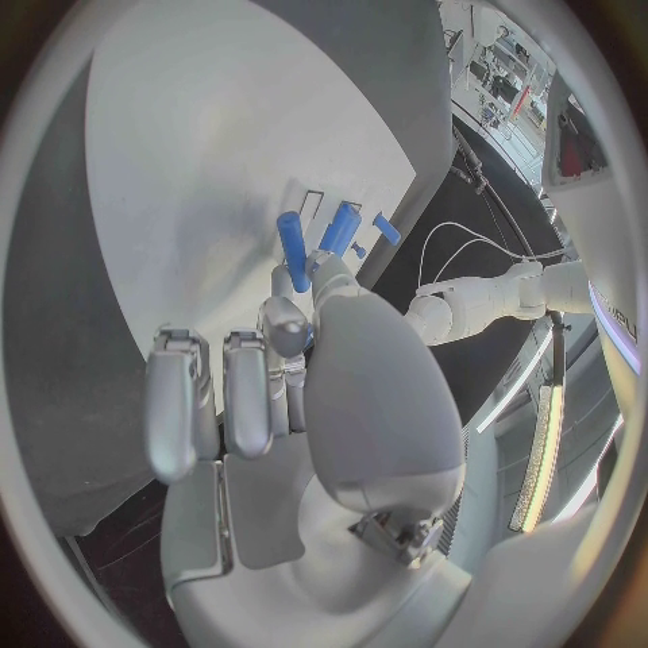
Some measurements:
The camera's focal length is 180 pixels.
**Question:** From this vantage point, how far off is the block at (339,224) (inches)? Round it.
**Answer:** That's 5 inches.

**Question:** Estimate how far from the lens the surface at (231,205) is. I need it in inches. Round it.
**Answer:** Close to 3 inches.

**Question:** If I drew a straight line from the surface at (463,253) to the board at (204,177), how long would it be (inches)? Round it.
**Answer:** 31 inches

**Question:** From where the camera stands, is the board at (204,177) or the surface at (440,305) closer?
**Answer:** The board at (204,177) is nearer.

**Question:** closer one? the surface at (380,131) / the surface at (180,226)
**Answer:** Looks like the surface at (180,226).

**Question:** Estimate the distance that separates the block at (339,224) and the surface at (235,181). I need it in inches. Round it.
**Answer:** About 3 inches.

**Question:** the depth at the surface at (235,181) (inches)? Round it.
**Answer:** 3 inches from the camera.

